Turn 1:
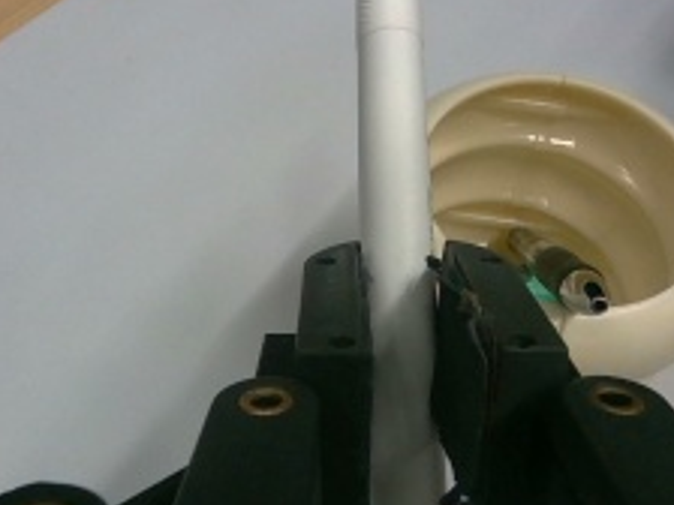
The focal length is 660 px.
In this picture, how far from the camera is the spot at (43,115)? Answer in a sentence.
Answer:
The spot at (43,115) is at a depth of 31.9 centimeters.
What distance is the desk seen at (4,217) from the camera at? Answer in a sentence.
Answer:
Measured from the camera, the desk seen at (4,217) is 28.6 centimeters away.
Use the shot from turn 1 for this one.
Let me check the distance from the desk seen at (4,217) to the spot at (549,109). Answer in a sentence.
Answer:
In the real scene, the desk seen at (4,217) and the spot at (549,109) are separated by 22.8 centimeters, point to point.
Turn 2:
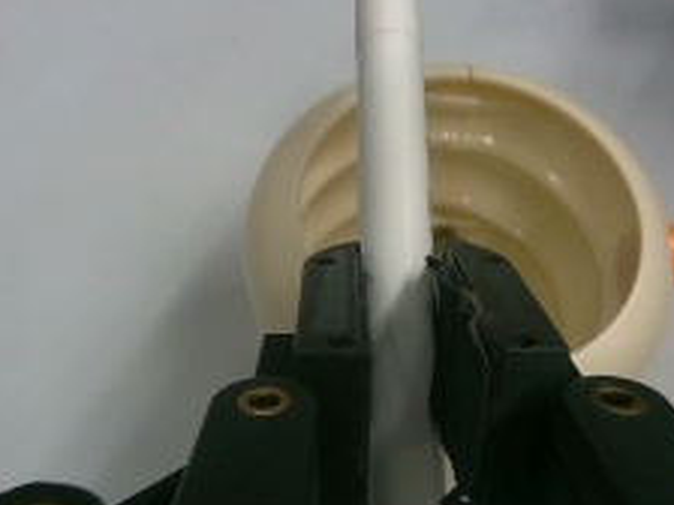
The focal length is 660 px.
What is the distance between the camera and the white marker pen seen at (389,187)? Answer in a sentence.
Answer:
Looking through the camera, the white marker pen seen at (389,187) is about 9.5 centimeters away.
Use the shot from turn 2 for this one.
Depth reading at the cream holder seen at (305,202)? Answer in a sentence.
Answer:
The photo places the cream holder seen at (305,202) at a depth of 15.5 centimeters.
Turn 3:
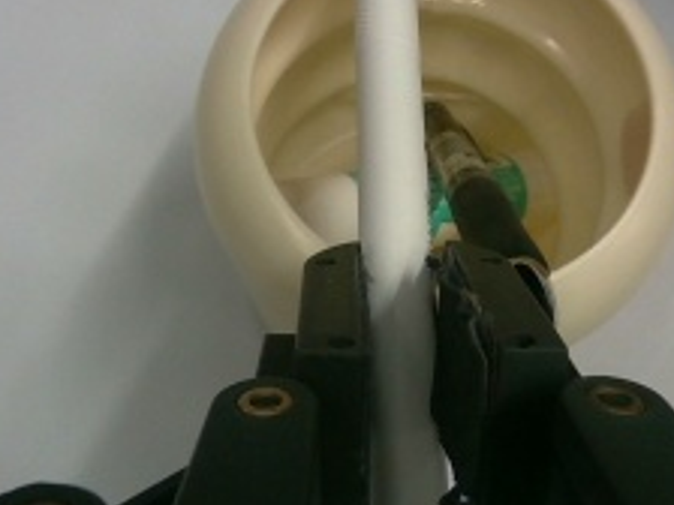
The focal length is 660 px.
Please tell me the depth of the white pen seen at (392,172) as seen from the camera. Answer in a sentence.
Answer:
Seen from the camera, the white pen seen at (392,172) lies at a depth of 9.6 centimeters.
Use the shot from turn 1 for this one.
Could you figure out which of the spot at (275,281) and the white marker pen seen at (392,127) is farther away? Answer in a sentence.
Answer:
Out of the spot at (275,281) and the white marker pen seen at (392,127), the one further from the camera is the spot at (275,281).
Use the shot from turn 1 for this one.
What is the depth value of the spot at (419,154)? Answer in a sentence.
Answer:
The spot at (419,154) appears at a camera distance of 9.7 centimeters.
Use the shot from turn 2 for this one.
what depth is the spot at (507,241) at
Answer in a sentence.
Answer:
From the lens, the spot at (507,241) is about 22.0 centimeters away.
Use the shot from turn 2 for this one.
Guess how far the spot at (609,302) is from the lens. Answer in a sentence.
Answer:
The camera depth at the spot at (609,302) is 15.8 centimeters.
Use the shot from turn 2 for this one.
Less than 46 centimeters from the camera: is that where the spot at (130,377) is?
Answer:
yes
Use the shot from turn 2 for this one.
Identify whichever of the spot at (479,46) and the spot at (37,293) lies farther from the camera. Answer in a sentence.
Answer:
Of the spot at (479,46) and the spot at (37,293), the one with the larger depth is the spot at (479,46).
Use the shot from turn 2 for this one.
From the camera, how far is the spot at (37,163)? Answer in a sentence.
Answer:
The depth of the spot at (37,163) is 26.7 centimeters.
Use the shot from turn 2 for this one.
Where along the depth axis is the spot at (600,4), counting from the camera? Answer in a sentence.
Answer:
The distance from the camera to the spot at (600,4) is 32.2 centimeters.
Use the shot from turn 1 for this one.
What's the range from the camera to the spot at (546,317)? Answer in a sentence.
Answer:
The camera is separated from the spot at (546,317) by 8.2 centimeters.
